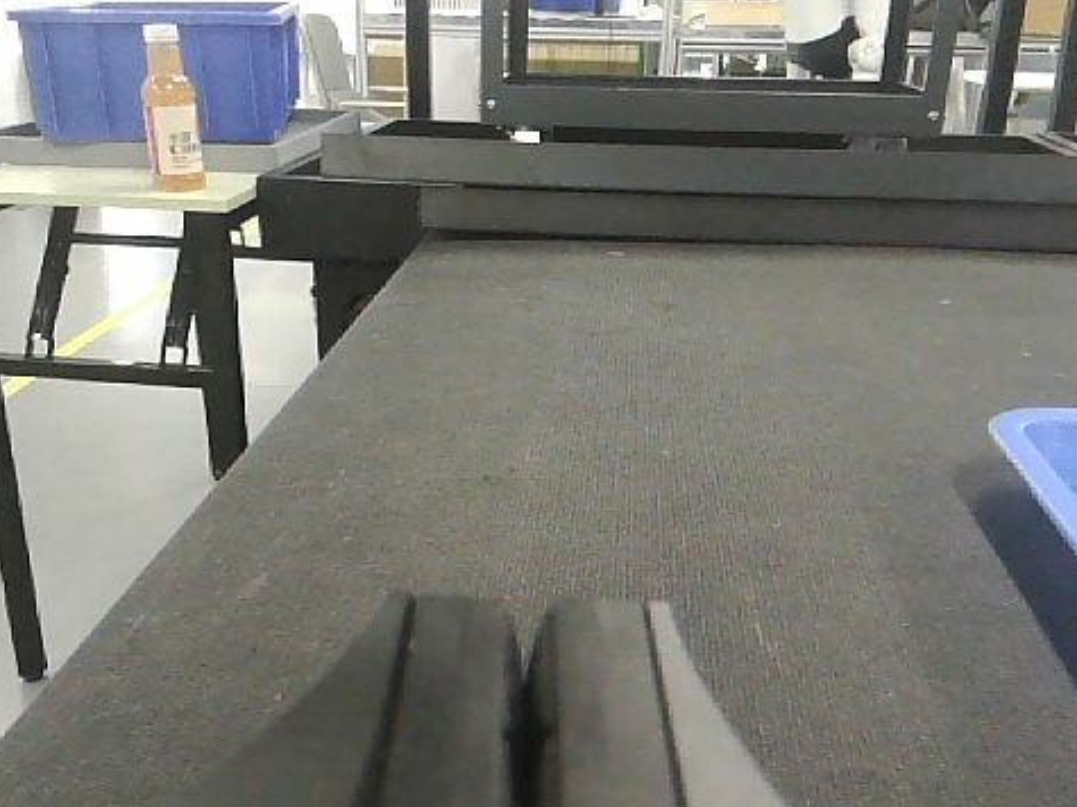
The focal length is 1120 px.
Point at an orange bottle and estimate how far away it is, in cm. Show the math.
Pixel: (171, 107)
Endpoints: (158, 26), (183, 190)
Apparent size = sqrt((183 - 158)**2 + (190 - 26)**2) = 166 px
Actual size ~ 18.0 cm
Distance = focal length * actual size / apparent size = 1120 * 18.0 / 166 = 121.4 cm
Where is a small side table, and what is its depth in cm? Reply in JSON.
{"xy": [85, 193], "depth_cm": 134.9}
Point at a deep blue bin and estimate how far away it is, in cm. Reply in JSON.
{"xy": [85, 73], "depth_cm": 140.3}
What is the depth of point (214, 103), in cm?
143.5
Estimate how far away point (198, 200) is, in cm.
128.2
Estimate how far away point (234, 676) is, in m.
0.358
